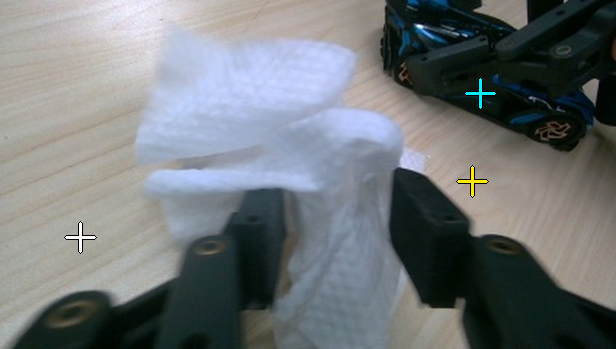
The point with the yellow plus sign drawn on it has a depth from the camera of 16.2 cm.
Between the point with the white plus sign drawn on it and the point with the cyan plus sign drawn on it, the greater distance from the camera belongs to the point with the cyan plus sign drawn on it.
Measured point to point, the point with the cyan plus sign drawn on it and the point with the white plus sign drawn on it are 19.8 cm apart.
